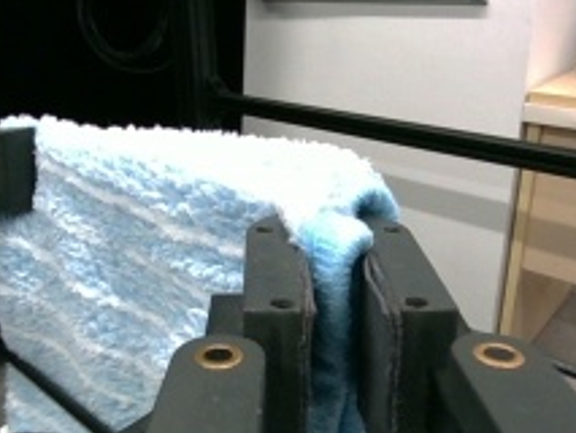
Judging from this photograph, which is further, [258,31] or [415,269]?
[258,31]

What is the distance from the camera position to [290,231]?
10.4 centimetres

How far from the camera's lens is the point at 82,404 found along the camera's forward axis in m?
0.17

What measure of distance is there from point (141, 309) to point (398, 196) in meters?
1.41

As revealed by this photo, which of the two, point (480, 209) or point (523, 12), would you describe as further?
point (480, 209)

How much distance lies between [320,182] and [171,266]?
0.04 meters

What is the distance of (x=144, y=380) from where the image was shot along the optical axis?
0.14 meters

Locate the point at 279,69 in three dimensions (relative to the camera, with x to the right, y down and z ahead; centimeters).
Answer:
(-2.3, -39.9, 160.1)

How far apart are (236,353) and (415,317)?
2.4cm

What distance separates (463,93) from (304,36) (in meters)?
0.45

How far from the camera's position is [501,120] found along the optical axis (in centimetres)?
127.6

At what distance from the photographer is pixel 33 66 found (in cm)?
127.9

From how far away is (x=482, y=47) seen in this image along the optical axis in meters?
1.25

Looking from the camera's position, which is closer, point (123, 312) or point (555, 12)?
point (123, 312)

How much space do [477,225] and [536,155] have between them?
1.541 ft

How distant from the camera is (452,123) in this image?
52.83 inches

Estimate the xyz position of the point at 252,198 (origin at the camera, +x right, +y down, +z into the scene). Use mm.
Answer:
(-7, -3, 115)

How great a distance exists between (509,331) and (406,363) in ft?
4.93

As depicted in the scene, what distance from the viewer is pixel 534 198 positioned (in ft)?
4.39

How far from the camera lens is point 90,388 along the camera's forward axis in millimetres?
167

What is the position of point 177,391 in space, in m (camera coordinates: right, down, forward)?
(-0.012, 0.018, 0.061)

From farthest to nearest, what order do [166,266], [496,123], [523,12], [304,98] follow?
[304,98] > [496,123] > [523,12] > [166,266]

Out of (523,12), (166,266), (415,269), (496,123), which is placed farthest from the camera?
(496,123)
